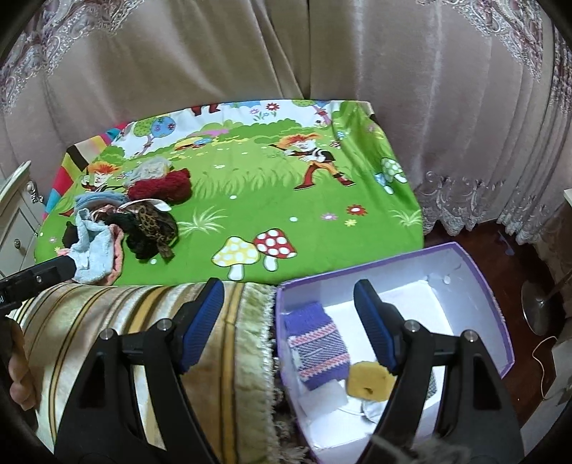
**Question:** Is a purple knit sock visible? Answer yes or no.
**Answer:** yes

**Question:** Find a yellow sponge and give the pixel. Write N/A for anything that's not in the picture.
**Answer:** column 368, row 384

